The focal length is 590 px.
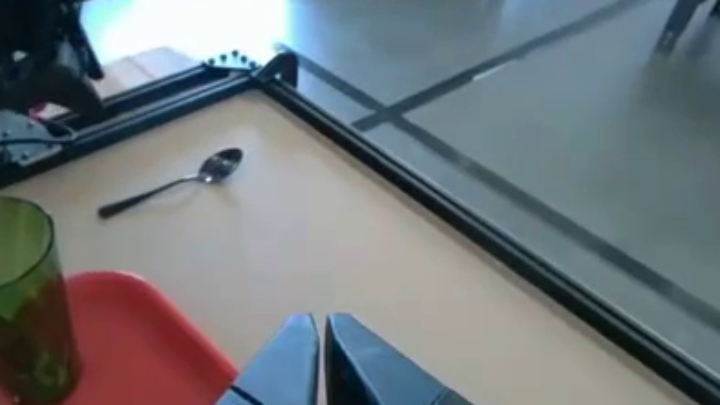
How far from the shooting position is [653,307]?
2034 mm

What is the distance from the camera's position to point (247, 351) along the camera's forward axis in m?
0.524

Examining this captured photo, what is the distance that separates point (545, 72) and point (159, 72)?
265.5cm

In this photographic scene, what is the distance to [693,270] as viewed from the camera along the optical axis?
2.182 meters

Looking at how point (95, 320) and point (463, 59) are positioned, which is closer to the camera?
point (95, 320)

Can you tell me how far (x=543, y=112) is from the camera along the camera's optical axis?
9.496ft

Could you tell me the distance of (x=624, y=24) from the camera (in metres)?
3.680

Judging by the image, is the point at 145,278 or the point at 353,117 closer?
the point at 145,278

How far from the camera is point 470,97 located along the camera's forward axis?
2.945m

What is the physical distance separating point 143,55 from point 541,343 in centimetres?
69.8

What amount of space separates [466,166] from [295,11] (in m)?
1.610

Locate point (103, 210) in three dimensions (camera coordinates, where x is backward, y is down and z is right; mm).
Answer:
(-638, 8, -289)

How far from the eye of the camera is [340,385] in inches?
3.48

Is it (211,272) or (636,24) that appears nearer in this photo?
(211,272)

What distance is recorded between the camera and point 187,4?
3.517 meters

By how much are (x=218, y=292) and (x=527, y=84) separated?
2.752 m

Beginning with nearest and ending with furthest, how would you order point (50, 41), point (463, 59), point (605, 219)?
1. point (50, 41)
2. point (605, 219)
3. point (463, 59)

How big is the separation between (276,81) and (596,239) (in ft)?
5.636

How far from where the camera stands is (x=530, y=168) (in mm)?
2550

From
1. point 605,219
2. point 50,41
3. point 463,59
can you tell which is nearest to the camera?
point 50,41

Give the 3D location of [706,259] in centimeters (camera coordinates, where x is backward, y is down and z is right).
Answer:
(-223.8, 20.7, 119.1)

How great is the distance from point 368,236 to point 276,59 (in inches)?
13.38

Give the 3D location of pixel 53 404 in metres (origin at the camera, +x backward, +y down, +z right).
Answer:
(-0.448, 0.165, -0.251)
